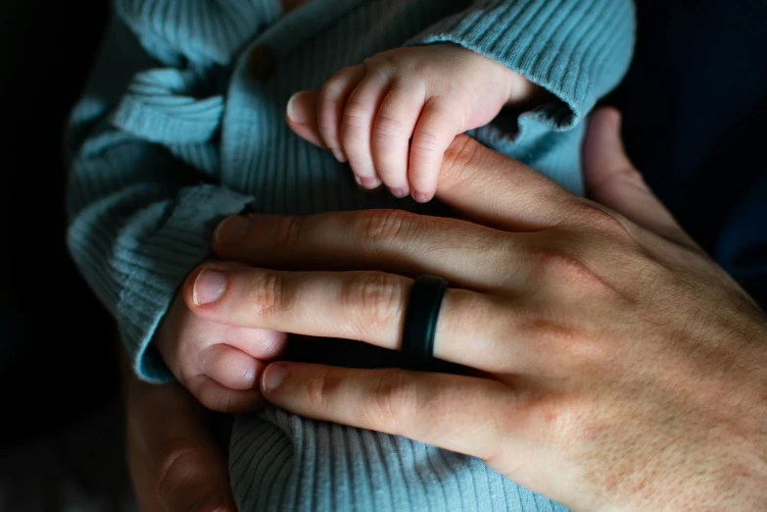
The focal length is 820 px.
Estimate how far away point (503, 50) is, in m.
0.21
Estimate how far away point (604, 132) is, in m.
0.26
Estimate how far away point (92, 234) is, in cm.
24.9
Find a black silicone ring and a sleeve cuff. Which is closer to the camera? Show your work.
Black silicone ring: pixel (422, 318), depth ≈ 18.8 cm
Sleeve cuff: pixel (168, 270), depth ≈ 22.1 cm
Comparison: 18.8 < 22.1
Answer: black silicone ring
